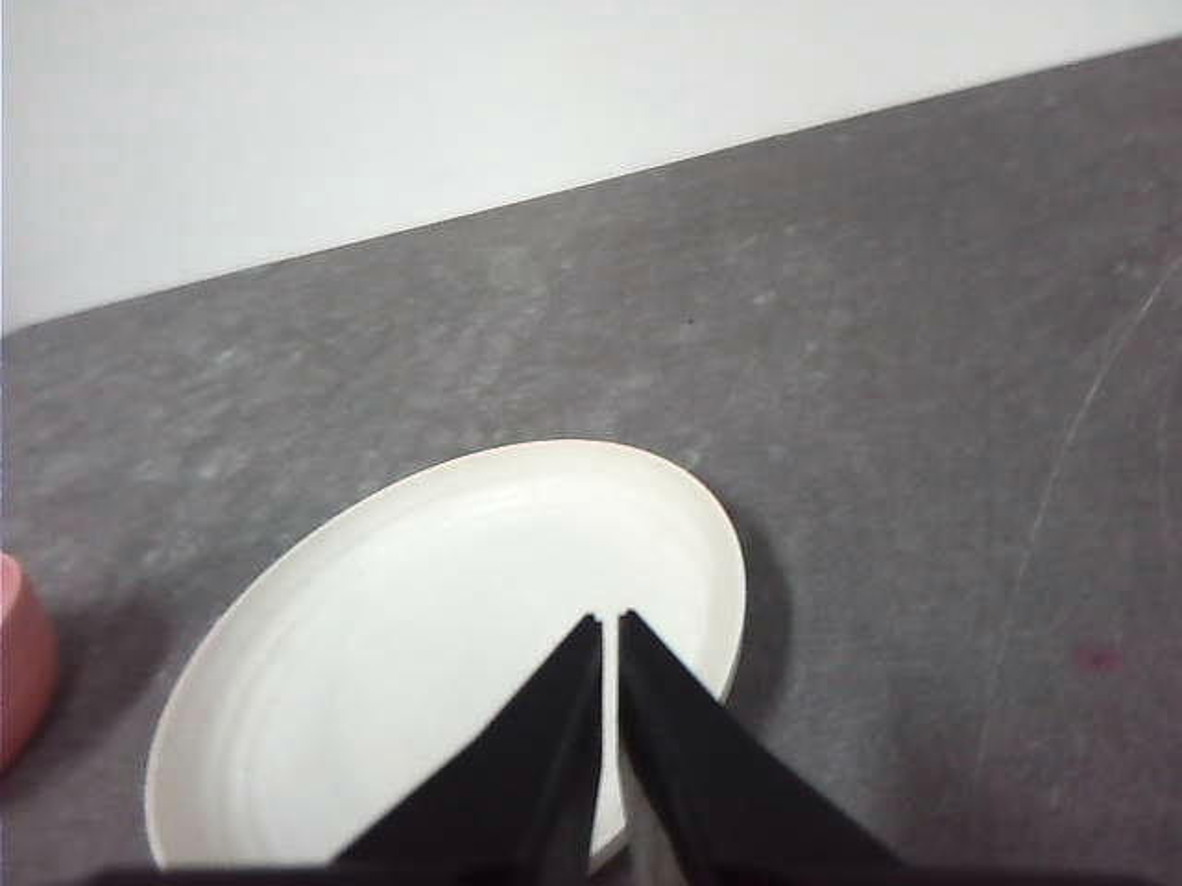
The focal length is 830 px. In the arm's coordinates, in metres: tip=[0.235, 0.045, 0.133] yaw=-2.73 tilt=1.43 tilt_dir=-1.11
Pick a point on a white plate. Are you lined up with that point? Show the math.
White plate: pixel (427, 648)
Going straight down, the gripper lands: below the image
Error right in the image ≈ -0.104 m
Error up in the image ≈ 0.131 m
Image right, in the arm's axes = (cos(yaw), sin(yaw)) = (cos(-2.73), sin(-2.73)) = (-0.916, -0.400)
Image up, in the arm's axes = (-sin(yaw), cos(yaw)) = (0.400, -0.916)
Move = error right × image right + error up × image up = -0.104 × (-0.916, -0.400) + 0.131 × (0.400, -0.916) = (0.148, -0.078) m
New position = tip + move = (0.235, 0.045) + (0.148, -0.078) = (0.383, -0.033) m
Length of the move = √(0.148² + (-0.078)²) = 0.167 m
Lined up (within 0.02 m)? 0.167 ≥ 0.02, so no
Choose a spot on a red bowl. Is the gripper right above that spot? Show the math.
Red bowl: pixel (24, 663)
Going straight down, the gripper lands: below the image
Error right in the image ≈ -0.252 m
Error up in the image ≈ 0.137 m
Image right, in the arm's axes = (cos(yaw), sin(yaw)) = (cos(-2.73), sin(-2.73)) = (-0.916, -0.400)
Image up, in the arm's axes = (-sin(yaw), cos(yaw)) = (0.400, -0.916)
Move = error right × image right + error up × image up = -0.252 × (-0.916, -0.400) + 0.137 × (0.400, -0.916) = (0.286, -0.025) m
New position = tip + move = (0.235, 0.045) + (0.286, -0.025) = (0.521, 0.020) m
Length of the move = √(0.286² + (-0.025)²) = 0.287 m
Lined up (within 0.02 m)? 0.287 ≥ 0.02, so no
